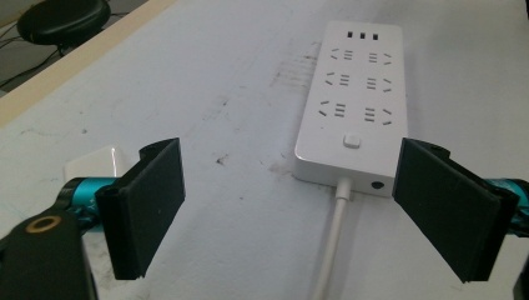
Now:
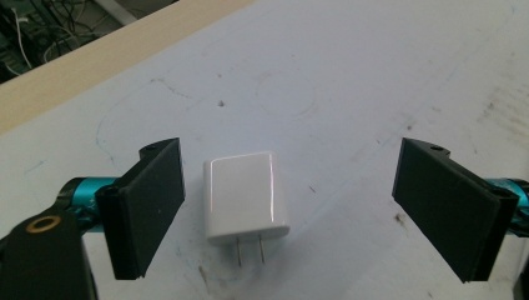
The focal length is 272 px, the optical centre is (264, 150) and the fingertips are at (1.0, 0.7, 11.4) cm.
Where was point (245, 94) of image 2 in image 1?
[102, 119]
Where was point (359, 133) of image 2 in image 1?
[190, 118]
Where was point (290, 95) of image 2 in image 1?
[138, 109]
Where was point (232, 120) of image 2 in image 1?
[94, 139]
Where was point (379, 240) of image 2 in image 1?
[207, 178]
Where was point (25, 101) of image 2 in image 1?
out of view
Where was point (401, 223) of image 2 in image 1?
[221, 163]
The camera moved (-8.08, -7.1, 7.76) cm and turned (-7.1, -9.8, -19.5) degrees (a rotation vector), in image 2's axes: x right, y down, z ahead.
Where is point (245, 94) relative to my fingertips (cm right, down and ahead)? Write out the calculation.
Same point in image 1: (102, 119)
Lens distortion: small
Corrected for the turn = (102, 119) rotated by (7.1, 9.8, 19.5) degrees = (179, 46)
Shift in x = 179 − 245 = -66 px
Pixels from centre = 179 − 264 = -85 px
Depth = (focal length × move right − pixels from centre × move ahead) ÷ shift = (272 × (-8.08) − (-85) × 7.76) ÷ (-66) = (-2197.76 − (-659.6)) ÷ (-66) = -1538.16 ÷ (-66) = 23.3 cm
Right of the camera = (x − centre x) × depth ÷ focal length = (245 − 264) × 23.3 ÷ 272 = -1.6 cm
Down from the camera = (y − centre y) × depth ÷ focal length = (94 − 150) × 23.3 ÷ 272 = -4.8 cm
Offset = (right, down, depth) − fingertips = (-1.6, -4.8, 23.3) − (1.0, 0.7, 11.4) = (-2.6, -5.5, 11.9) cm
Would closing now pinch that exact spot? no
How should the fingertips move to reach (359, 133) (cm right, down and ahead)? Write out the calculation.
Same point in image 1: (190, 118)
Lens distortion: small
Corrected for the turn = (190, 118) rotated by (7.1, 9.8, 19.5) degrees = (257, 70)
Shift in x = 257 − 359 = -102 px
Pixels from centre = 257 − 264 = -7 px
Depth = (focal length × move right − pixels from centre × move ahead) ÷ shift = (272 × (-8.08) − (-7) × 7.76) ÷ (-102) = (-2197.76 − (-54.32)) ÷ (-102) = -2143.44 ÷ (-102) = 21.0 cm
Right of the camera = (x − centre x) × depth ÷ focal length = (359 − 264) × 21.0 ÷ 272 = 7.3 cm
Down from the camera = (y − centre y) × depth ÷ focal length = (133 − 150) × 21.0 ÷ 272 = -1.3 cm
Offset = (right, down, depth) − fingertips = (7.3, -1.3, 21.0) − (1.0, 0.7, 11.4) = (6.3, -2.0, 9.6) cm
Would closing now pinch that exact spot? no
